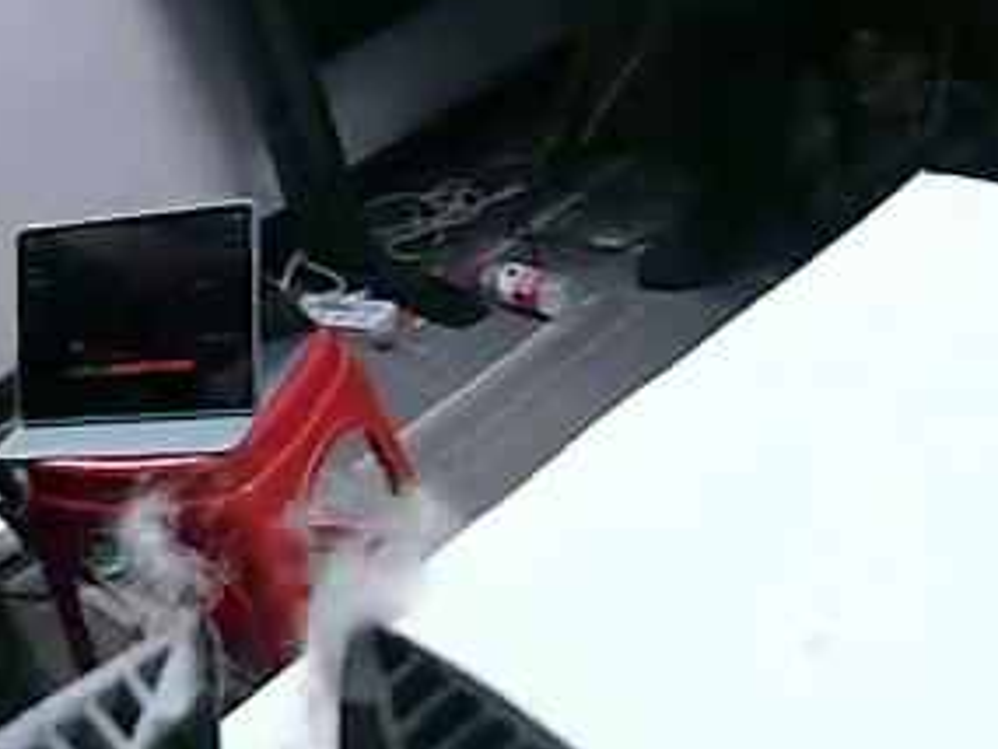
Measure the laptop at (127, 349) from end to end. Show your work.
Physical size ≈ 21.3 cm
Edges: (127, 218), (127, 456)
Size in the image = 456 − 218 = 238 px
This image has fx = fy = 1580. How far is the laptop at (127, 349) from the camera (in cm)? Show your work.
Distance from the camera = focal length × physical size ÷ size in the image = 1580 × 21.3 ÷ 238 = 141.4 cm
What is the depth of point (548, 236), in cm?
245.2
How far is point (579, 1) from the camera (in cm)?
251.0
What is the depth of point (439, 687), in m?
0.123
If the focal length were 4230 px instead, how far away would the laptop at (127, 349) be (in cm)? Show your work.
Distance from the camera = focal length × physical size ÷ size in the image = 4230 × 21.3 ÷ 238 = 378.6 cm
